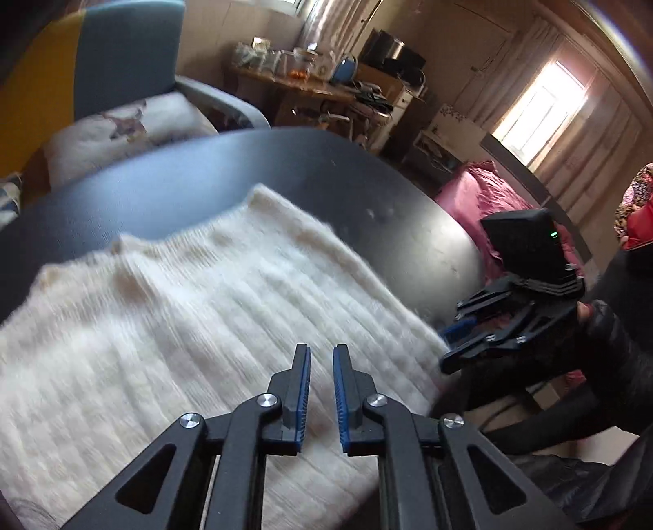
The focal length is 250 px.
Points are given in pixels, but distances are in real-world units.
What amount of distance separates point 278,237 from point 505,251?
0.22 metres

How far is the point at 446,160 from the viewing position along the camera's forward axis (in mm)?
2134

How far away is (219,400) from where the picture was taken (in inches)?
5.48

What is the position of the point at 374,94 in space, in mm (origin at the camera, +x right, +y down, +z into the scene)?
(370, -1308, 1339)

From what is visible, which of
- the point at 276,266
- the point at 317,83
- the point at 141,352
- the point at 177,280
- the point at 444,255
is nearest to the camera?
the point at 141,352

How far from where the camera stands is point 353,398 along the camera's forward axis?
8.2 centimetres

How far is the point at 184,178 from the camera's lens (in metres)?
0.28

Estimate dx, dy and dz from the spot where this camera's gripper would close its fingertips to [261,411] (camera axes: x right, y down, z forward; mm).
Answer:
(-19, 7, -58)

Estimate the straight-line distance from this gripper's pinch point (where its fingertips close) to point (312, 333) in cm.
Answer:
6.1

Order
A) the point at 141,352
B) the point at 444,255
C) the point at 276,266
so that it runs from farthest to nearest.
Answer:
the point at 444,255 > the point at 276,266 > the point at 141,352

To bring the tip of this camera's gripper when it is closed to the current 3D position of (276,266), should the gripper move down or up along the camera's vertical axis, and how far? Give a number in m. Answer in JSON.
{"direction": "up", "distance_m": 0.050}

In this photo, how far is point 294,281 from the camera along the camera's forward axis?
22.1cm

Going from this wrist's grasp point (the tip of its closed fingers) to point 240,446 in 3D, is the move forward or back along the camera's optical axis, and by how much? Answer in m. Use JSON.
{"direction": "back", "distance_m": 0.074}

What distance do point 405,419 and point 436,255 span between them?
391 millimetres

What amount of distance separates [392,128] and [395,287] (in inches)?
90.17

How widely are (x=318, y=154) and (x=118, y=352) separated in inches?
18.62

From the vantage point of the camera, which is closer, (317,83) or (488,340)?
(488,340)

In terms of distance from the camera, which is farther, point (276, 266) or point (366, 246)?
point (366, 246)

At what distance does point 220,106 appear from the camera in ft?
1.76

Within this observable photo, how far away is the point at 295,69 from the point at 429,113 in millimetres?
1870

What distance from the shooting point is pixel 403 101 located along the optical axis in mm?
1644

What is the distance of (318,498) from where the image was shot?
0.12 meters

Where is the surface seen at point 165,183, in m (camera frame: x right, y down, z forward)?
(-0.205, -0.133, 0.266)

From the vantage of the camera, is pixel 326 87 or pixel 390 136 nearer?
pixel 326 87

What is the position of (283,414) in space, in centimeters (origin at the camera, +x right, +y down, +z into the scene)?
(-1.2, 4.3, 7.4)

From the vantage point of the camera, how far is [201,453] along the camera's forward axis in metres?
0.06

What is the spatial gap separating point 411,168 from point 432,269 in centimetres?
247.4
